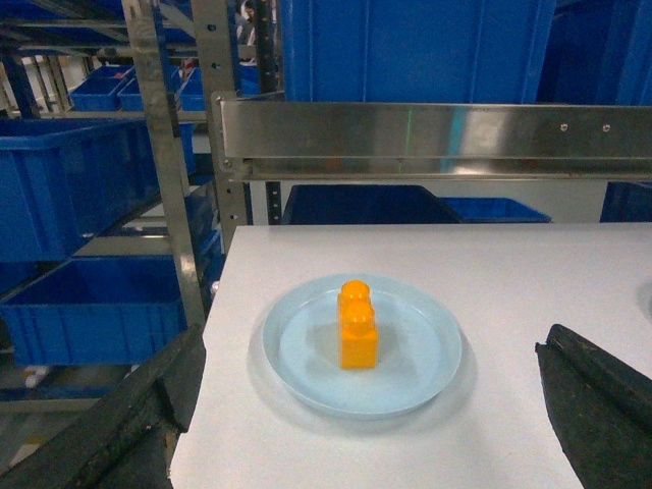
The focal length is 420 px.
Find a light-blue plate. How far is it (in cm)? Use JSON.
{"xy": [420, 343], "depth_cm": 38.7}
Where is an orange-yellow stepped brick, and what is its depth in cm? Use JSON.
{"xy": [357, 315], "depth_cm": 33.7}
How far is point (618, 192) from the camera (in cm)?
113.3
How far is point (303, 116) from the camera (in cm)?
50.7
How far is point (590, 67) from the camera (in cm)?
56.4
